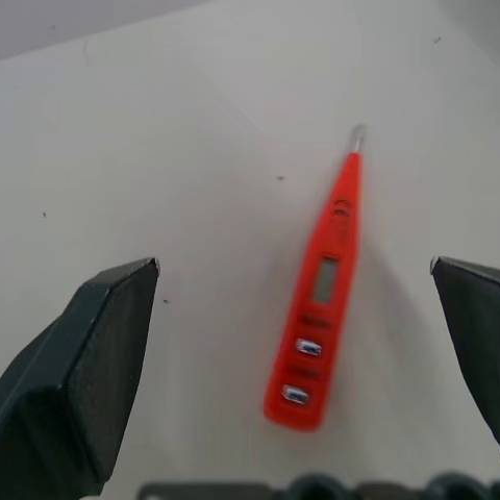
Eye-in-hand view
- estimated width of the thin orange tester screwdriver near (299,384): 1.6cm
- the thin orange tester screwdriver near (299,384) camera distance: 11.5cm
